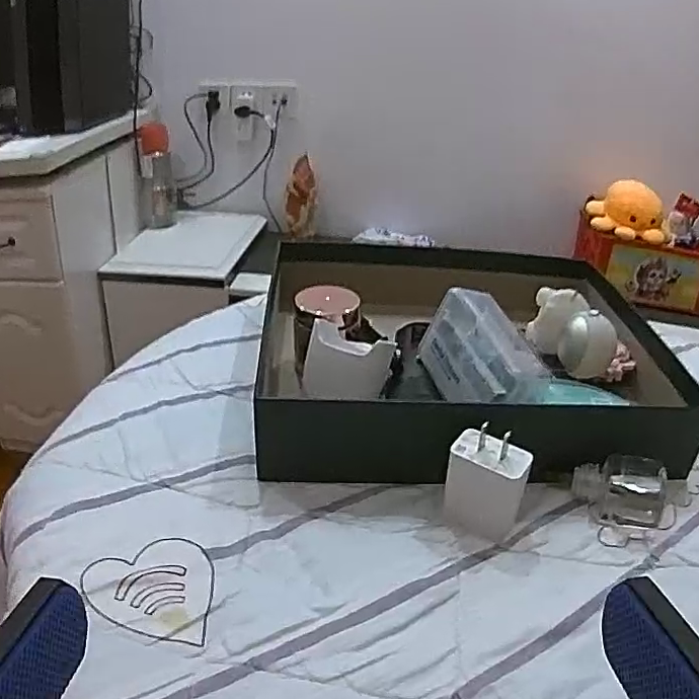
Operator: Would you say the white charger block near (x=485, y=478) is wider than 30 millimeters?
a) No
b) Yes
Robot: b) Yes
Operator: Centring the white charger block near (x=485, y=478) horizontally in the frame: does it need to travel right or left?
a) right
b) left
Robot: b) left
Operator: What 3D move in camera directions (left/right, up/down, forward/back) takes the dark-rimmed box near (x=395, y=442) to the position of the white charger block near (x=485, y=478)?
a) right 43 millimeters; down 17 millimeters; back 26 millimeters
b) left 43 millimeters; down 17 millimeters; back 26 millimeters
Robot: a) right 43 millimeters; down 17 millimeters; back 26 millimeters
